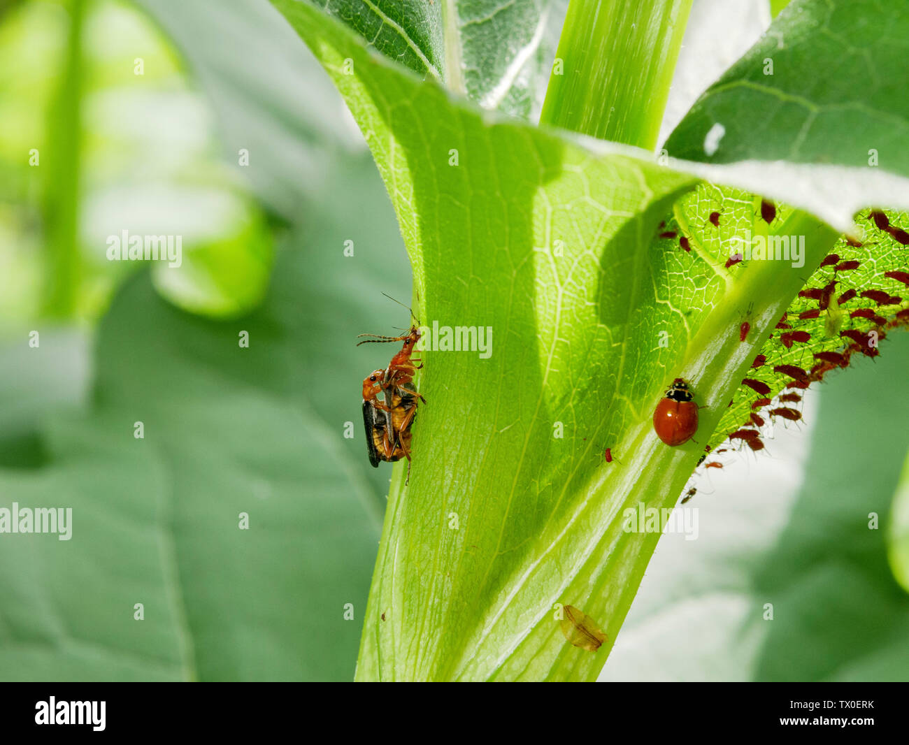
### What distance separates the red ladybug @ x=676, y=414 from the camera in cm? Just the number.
8.7

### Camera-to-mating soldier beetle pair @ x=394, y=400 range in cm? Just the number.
9.8

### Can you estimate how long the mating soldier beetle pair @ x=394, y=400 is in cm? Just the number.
1.4

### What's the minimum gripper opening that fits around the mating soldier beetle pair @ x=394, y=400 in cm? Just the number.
0.5

